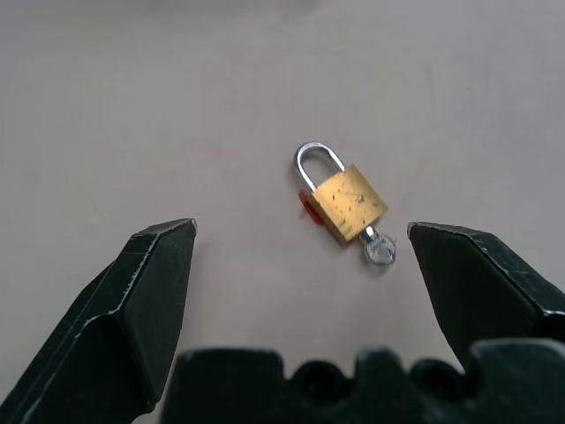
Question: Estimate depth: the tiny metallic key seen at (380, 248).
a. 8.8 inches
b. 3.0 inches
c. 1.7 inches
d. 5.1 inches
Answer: d

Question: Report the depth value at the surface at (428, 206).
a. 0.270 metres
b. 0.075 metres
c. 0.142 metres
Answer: c

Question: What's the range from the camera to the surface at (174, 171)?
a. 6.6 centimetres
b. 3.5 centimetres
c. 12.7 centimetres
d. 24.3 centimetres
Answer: c

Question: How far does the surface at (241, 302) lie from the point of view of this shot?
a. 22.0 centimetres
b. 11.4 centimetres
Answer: b

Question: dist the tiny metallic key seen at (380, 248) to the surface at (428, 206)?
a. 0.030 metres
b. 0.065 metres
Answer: a

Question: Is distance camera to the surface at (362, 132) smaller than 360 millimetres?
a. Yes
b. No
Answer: a

